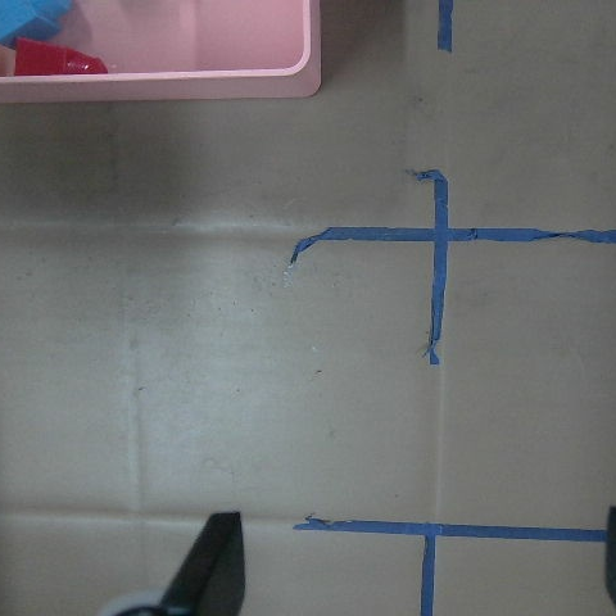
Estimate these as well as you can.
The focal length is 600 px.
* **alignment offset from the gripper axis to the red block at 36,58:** 25.6 cm to the left / 20.5 cm up.
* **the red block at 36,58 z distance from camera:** 42.4 cm.
